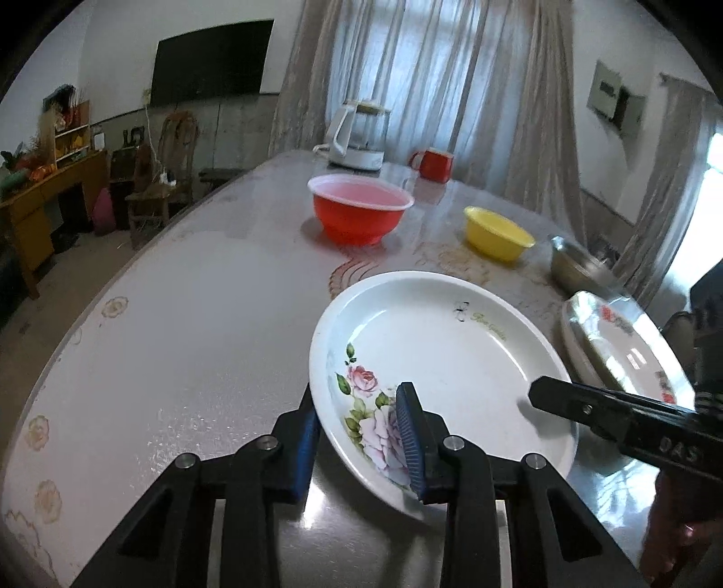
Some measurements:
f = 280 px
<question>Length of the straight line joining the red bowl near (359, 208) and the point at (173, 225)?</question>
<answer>222 mm</answer>
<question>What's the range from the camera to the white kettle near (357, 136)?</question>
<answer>545 mm</answer>
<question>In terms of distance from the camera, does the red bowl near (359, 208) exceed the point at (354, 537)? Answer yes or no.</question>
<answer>Yes</answer>
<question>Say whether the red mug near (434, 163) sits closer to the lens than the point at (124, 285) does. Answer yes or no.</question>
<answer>No</answer>
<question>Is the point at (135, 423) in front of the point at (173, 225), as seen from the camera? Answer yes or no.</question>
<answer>Yes</answer>
